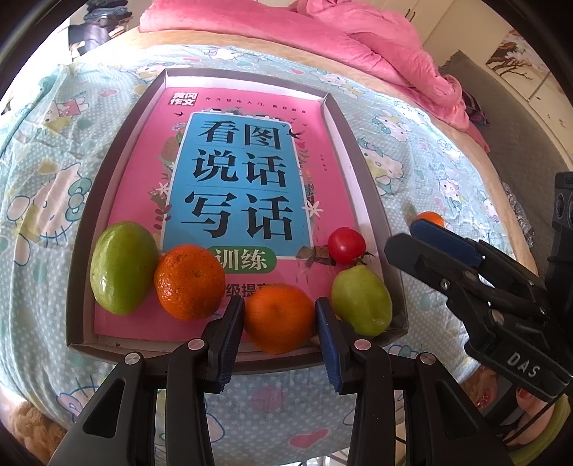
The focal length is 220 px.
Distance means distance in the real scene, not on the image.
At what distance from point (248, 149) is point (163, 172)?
82mm

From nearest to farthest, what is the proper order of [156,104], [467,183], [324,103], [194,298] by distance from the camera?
[194,298] → [156,104] → [324,103] → [467,183]

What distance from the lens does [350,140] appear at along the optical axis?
8.45 inches

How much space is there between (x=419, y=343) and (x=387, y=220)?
0.13 m

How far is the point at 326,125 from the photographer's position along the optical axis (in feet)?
0.82

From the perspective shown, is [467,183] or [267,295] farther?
[467,183]

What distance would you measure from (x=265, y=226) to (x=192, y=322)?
0.09m

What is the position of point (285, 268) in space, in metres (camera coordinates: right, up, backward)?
(0.002, -0.016, -0.157)

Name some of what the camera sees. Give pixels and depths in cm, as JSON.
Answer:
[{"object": "orange", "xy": [279, 317], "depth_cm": 9.9}]

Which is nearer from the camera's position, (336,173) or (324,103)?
(336,173)

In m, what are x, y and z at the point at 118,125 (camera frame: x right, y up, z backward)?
(-0.169, 0.123, -0.156)

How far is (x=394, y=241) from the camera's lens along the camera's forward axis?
0.356ft

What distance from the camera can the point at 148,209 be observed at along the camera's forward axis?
142mm

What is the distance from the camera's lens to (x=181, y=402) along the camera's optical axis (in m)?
0.05

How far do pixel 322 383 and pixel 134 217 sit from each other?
7.23 inches

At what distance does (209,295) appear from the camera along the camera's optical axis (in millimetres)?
108

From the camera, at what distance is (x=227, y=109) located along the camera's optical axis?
0.697 ft

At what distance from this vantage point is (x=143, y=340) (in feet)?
0.35
